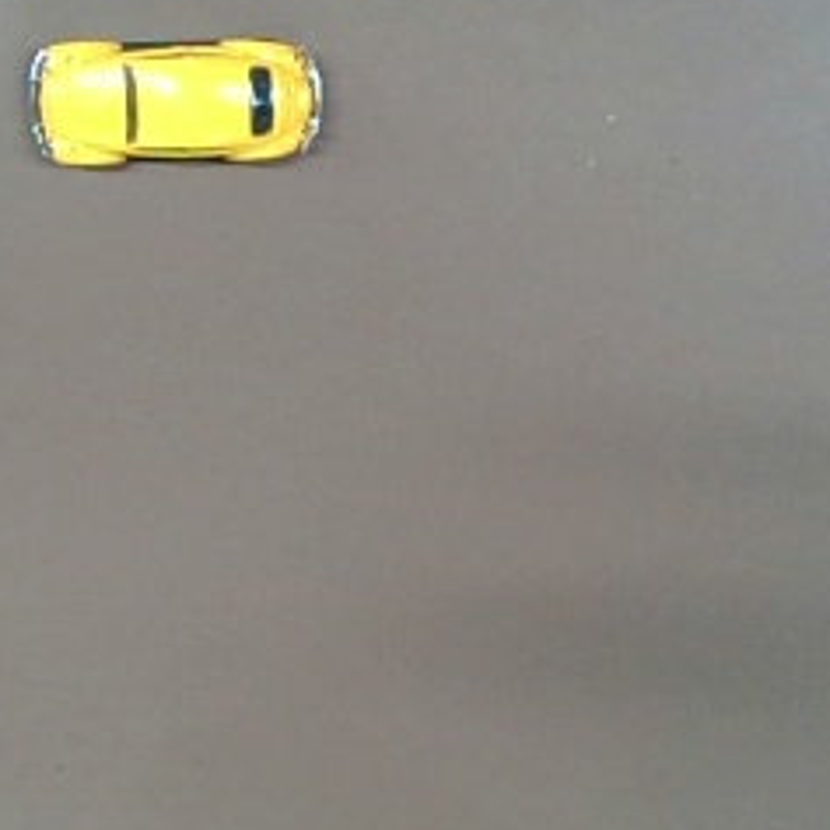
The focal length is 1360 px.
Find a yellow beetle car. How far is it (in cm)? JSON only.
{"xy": [110, 99], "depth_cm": 51.6}
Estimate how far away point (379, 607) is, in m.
0.591
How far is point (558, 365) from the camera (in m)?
0.572
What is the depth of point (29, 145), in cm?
54.7
